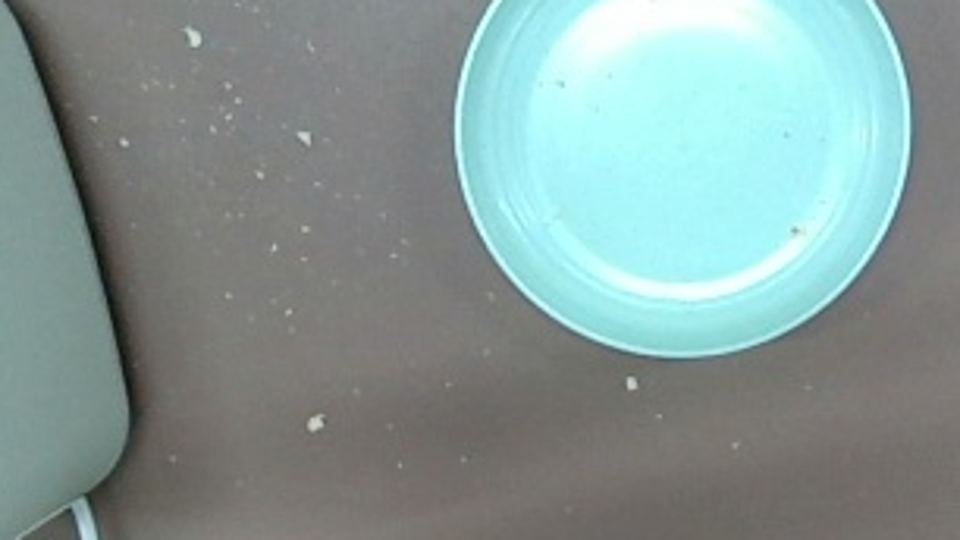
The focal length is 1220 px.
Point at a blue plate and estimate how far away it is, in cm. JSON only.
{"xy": [682, 105], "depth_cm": 54.6}
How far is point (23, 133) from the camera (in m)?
0.506
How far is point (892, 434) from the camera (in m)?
0.581
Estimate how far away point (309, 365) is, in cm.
57.4
